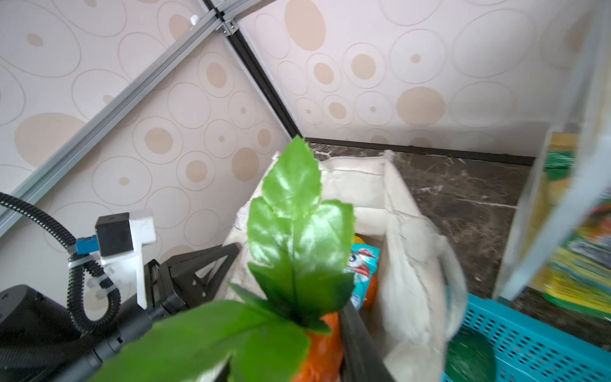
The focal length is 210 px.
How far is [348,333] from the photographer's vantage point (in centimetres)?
7.2

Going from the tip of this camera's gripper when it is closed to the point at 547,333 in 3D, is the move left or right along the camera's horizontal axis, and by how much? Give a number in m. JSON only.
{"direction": "right", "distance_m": 0.265}

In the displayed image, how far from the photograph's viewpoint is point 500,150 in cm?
47.2

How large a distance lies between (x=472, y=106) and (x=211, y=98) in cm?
62.2

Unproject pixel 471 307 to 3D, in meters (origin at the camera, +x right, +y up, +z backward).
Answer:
(0.216, -0.144, -0.277)

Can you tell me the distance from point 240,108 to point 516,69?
629 millimetres

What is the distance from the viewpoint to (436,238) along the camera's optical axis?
18.6 cm

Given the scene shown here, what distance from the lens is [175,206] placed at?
0.565 m

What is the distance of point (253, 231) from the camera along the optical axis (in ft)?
0.257

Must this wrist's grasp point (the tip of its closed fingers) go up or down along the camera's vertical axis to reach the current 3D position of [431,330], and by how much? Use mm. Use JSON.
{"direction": "down", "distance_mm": 62}

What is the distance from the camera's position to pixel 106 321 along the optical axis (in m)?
0.217

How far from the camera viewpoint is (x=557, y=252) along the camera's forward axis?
204 mm

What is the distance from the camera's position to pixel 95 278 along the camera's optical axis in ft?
0.679

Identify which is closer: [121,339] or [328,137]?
[121,339]

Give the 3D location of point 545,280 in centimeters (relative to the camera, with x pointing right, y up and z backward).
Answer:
(22.3, -8.0, -19.7)

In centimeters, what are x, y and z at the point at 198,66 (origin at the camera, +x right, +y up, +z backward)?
(-27.4, 29.4, -54.4)

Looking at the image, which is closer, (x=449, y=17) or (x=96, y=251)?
(x=96, y=251)

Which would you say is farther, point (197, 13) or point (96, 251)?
point (197, 13)

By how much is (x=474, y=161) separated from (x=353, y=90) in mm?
320

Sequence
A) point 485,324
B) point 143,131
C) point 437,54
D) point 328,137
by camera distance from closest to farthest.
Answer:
point 485,324, point 437,54, point 143,131, point 328,137

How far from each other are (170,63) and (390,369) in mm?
633

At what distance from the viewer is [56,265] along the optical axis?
0.417 metres

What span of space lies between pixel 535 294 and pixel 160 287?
51.9cm

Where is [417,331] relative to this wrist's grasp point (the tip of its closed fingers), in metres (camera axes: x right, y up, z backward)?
(0.102, -0.069, -0.097)

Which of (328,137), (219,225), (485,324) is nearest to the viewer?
(485,324)

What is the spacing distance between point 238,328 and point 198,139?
1.981 feet

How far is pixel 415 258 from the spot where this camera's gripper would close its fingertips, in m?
0.145
